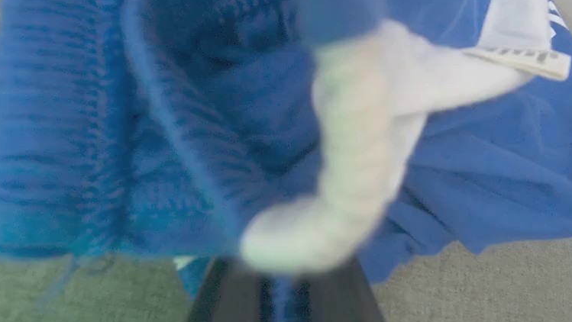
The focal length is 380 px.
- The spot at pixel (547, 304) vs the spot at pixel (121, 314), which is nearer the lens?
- The spot at pixel (121, 314).
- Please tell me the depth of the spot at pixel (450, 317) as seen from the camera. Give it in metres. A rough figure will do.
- Approximately 0.14 meters.
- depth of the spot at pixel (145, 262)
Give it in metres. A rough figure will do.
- Approximately 0.09 meters.
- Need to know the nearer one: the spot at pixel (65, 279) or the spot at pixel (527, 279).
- The spot at pixel (65, 279).
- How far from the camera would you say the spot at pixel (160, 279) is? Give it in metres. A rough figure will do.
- Approximately 0.09 meters.
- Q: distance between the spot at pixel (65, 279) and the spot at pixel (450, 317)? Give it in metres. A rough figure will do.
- Approximately 0.13 meters.
